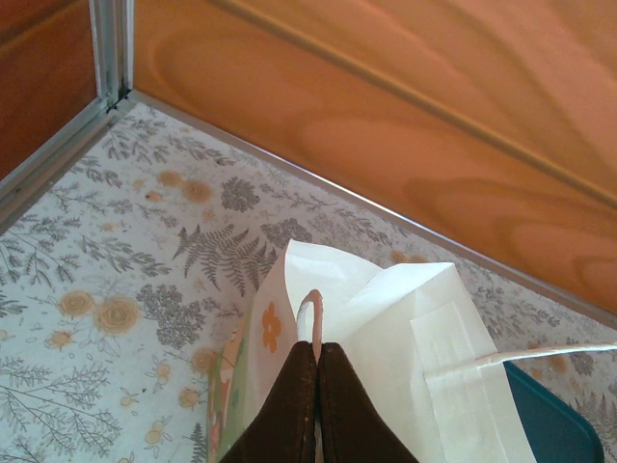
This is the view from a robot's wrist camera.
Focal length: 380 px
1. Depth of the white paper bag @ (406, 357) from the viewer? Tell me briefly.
The camera sees the white paper bag @ (406, 357) at a depth of 23.7 centimetres.
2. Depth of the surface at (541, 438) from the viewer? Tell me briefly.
The camera sees the surface at (541, 438) at a depth of 49.2 centimetres.
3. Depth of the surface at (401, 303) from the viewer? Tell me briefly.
The camera sees the surface at (401, 303) at a depth of 24.5 centimetres.
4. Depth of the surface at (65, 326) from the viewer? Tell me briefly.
The camera sees the surface at (65, 326) at a depth of 37.1 centimetres.
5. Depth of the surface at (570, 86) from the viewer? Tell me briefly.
The camera sees the surface at (570, 86) at a depth of 45.8 centimetres.
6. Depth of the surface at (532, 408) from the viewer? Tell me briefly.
The camera sees the surface at (532, 408) at a depth of 51.4 centimetres.
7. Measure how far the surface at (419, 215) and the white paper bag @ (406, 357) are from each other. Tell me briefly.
Between the surface at (419, 215) and the white paper bag @ (406, 357), the distance is 46.0 centimetres.
